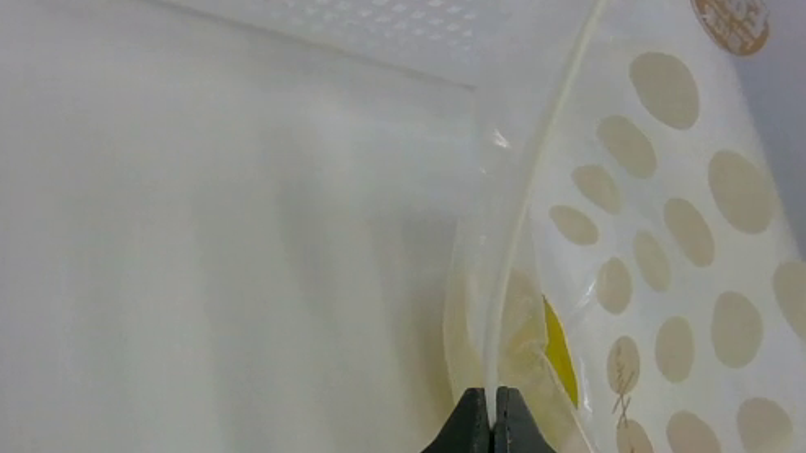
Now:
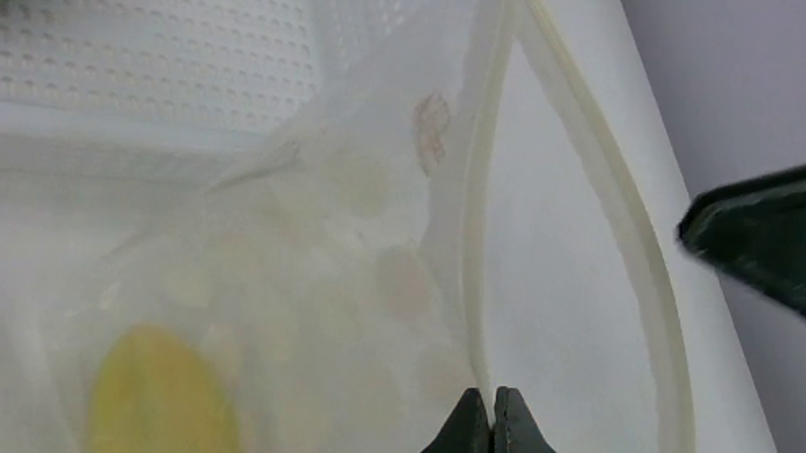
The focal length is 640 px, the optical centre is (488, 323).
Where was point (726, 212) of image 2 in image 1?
moved
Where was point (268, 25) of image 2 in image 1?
out of view
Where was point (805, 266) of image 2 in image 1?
moved
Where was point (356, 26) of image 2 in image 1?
out of view
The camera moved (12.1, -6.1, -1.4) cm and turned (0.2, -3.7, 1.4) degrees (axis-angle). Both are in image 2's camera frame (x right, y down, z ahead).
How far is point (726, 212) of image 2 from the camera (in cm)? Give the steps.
Same point in image 1: it moved, so can't triangulate
Estimated depth ≈ 14.2 cm
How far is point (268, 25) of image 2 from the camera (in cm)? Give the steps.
Same point in image 1: out of view, so can't triangulate
Estimated depth ≈ 43.0 cm
